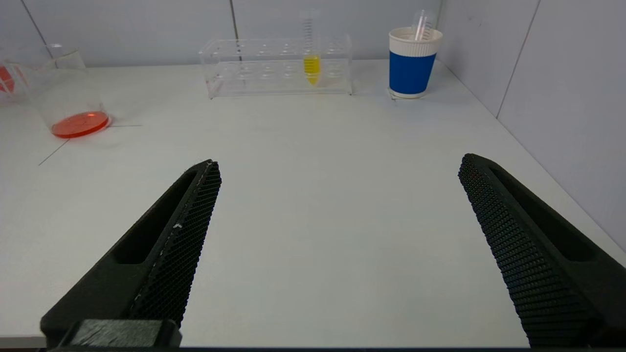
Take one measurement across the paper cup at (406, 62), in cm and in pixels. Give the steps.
Actual size ~ 6.2 cm
Opposite edges: (390, 62), (433, 62)
Apparent size = 433 - 390 = 43 px
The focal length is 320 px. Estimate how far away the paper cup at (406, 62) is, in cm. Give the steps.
Depth = focal length * actual size / apparent size = 320 * 6.2 / 43 = 46.1 cm
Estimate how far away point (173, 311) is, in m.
0.082
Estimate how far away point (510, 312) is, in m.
0.217
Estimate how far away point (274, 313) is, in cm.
22.3
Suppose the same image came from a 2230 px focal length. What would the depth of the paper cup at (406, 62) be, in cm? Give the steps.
Depth = focal length * actual size / apparent size = 2230 * 6.2 / 43 = 321.5 cm
